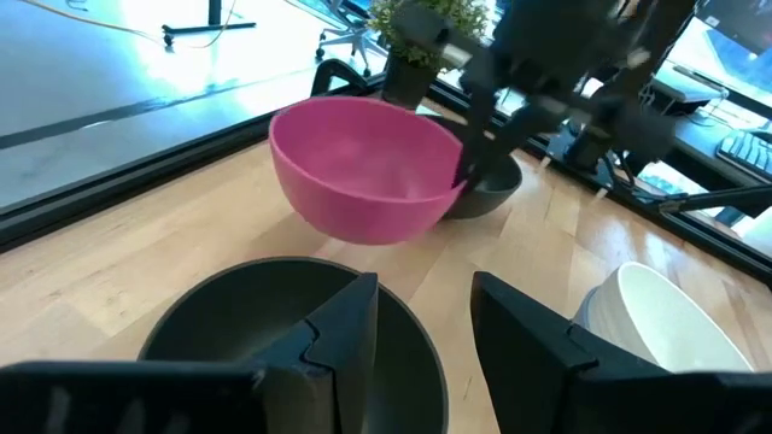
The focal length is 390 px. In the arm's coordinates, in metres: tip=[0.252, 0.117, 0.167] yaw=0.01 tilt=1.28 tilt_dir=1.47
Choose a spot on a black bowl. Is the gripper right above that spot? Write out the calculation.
Black bowl: at (243, 308)
Where the gripper would land: below the image
Error right in the image ≈ -0.059 m
Error up in the image ≈ 0.079 m
Image right, in the arm's axes = (cos(yaw), sin(yaw)) = (cos(0.01), sin(0.01)) = (1.000, 0.010)
Image up, in the arm's axes = (-sin(yaw), cos(yaw)) = (-0.010, 1.000)
Move = error right · image right + error up · image up = -0.059 · (1.000, 0.010) + 0.079 · (-0.010, 1.000) = (-0.060, 0.078) m
Target = tip + move = (0.252, 0.117) + (-0.060, 0.078) = (0.192, 0.195) m
Distance to move = √((-0.060)² + 0.078²) = 0.098 m
Lined up (within 0.02 m)? 0.098 ≥ 0.02, so no
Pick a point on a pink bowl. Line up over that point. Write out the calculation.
Pink bowl: at (366, 157)
Where the gripper would land: below the image
Error right in the image ≈ -0.002 m
Error up in the image ≈ 0.238 m
Image right, in the arm's axes = (cos(yaw), sin(yaw)) = (cos(0.01), sin(0.01)) = (1.000, 0.010)
Image up, in the arm's axes = (-sin(yaw), cos(yaw)) = (-0.010, 1.000)
Move = error right · image right + error up · image up = -0.002 · (1.000, 0.010) + 0.238 · (-0.010, 1.000) = (-0.004, 0.238) m
Target = tip + move = (0.252, 0.117) + (-0.004, 0.238) = (0.248, 0.355) m
Distance to move = √((-0.004)² + 0.238²) = 0.238 m
Lined up before the move (within 0.02 m)? 0.238 ≥ 0.02, so no
